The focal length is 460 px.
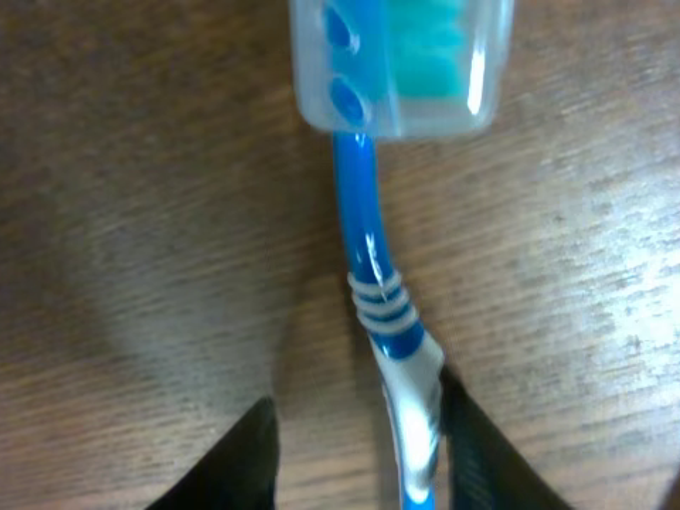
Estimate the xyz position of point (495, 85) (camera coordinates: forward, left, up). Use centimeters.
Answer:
(6.5, -2.2, 2.4)

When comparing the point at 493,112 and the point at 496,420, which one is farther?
the point at 496,420

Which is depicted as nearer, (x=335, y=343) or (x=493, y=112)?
(x=493, y=112)

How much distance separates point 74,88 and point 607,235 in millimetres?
89

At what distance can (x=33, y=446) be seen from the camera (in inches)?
4.49

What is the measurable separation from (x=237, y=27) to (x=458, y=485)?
0.235 ft

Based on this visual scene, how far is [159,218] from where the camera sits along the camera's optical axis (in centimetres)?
8.1

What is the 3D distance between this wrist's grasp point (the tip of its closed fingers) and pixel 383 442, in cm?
1.3

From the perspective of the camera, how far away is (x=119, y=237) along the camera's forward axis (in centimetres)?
8.4

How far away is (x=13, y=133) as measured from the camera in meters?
0.077

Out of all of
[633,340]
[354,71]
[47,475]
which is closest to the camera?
[354,71]

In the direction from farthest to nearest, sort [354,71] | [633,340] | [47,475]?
1. [47,475]
2. [633,340]
3. [354,71]

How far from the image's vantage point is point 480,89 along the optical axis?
0.204 ft

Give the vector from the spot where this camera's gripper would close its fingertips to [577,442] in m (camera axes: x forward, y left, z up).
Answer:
(0.002, -0.049, -0.006)

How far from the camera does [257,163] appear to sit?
0.075 meters

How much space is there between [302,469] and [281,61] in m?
0.089

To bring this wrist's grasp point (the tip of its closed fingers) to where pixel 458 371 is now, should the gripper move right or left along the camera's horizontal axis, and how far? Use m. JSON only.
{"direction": "right", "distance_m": 0.021}

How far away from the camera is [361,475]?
10.8 centimetres

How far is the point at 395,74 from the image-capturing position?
6.0cm

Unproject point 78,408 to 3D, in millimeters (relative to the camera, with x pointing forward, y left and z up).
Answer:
(106, 60, -35)

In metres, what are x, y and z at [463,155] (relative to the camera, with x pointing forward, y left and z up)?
(0.071, -0.019, 0.016)

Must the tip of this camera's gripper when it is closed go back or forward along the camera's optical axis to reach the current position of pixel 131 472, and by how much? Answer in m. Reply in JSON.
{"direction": "forward", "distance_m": 0.020}

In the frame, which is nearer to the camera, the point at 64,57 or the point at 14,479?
the point at 64,57

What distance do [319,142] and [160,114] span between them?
0.083ft

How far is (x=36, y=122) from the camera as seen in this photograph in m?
0.075

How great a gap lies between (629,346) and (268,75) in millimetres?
80

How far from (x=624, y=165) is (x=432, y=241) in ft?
0.104
